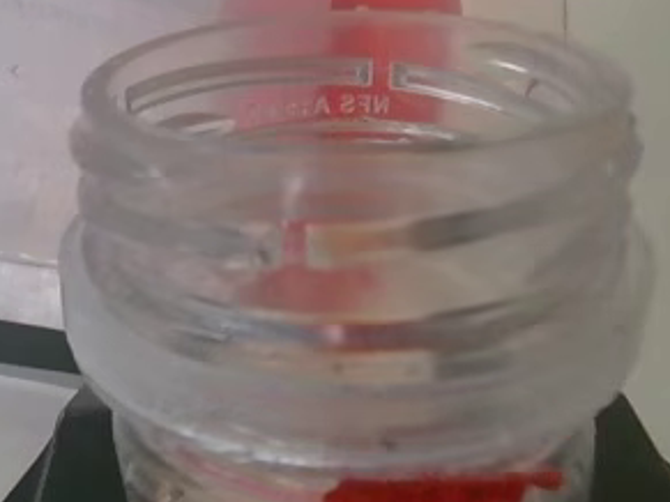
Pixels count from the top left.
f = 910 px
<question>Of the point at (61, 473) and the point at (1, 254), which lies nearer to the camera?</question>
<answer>Looks like the point at (61, 473).</answer>
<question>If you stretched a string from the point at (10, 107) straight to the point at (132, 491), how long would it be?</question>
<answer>Around 24.8cm.</answer>
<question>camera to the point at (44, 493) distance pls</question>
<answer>The point at (44, 493) sits about 6.3cm away.</answer>
